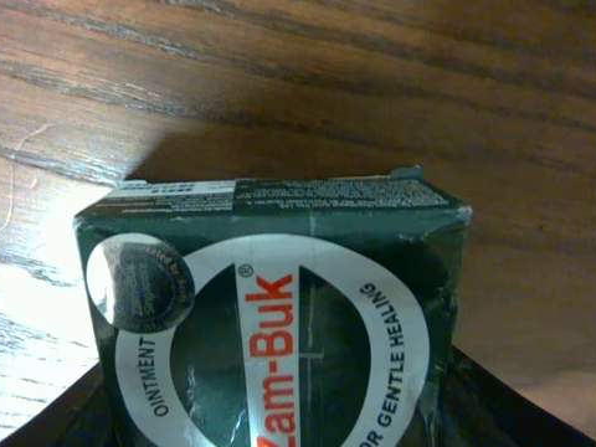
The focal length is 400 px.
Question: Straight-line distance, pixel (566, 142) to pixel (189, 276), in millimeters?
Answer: 80 millimeters

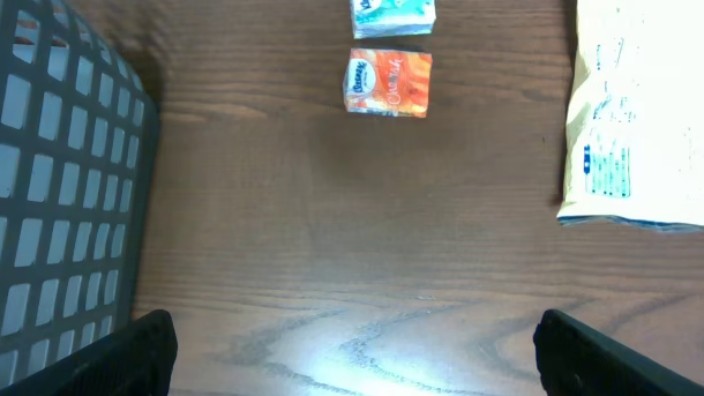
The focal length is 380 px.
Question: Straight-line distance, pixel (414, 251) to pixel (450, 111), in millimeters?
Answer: 134 millimeters

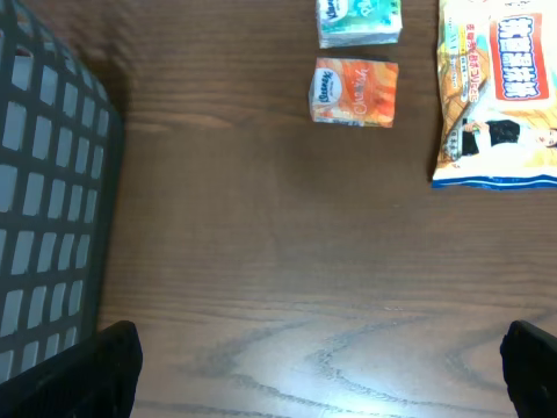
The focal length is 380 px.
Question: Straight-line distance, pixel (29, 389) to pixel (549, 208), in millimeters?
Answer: 374 millimeters

